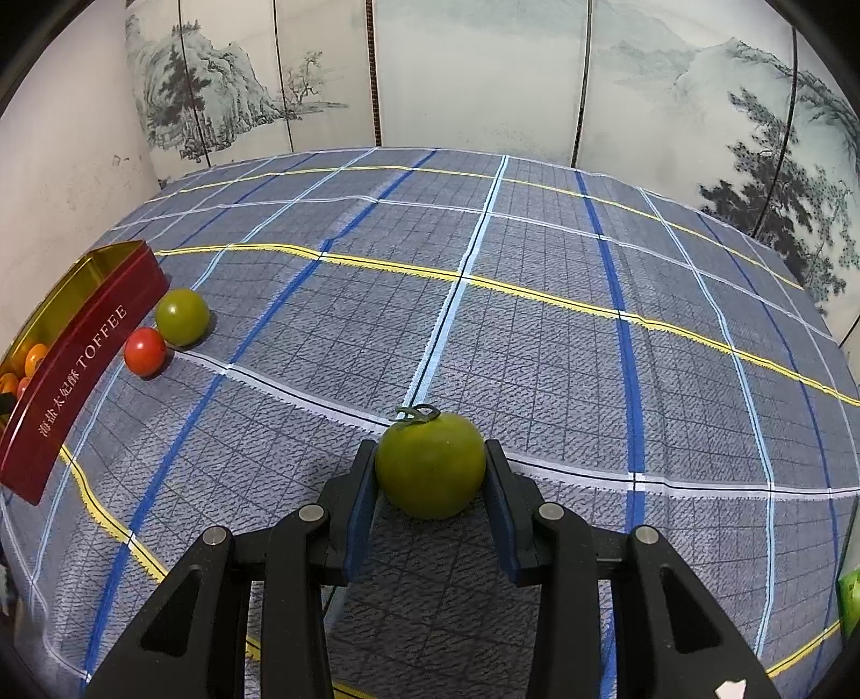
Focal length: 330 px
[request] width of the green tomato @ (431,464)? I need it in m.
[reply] 0.034 m
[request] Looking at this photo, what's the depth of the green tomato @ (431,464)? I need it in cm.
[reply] 9.3 cm
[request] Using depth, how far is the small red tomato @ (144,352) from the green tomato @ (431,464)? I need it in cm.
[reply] 18.0 cm
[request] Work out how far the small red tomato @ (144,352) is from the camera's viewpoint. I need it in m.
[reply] 0.144 m
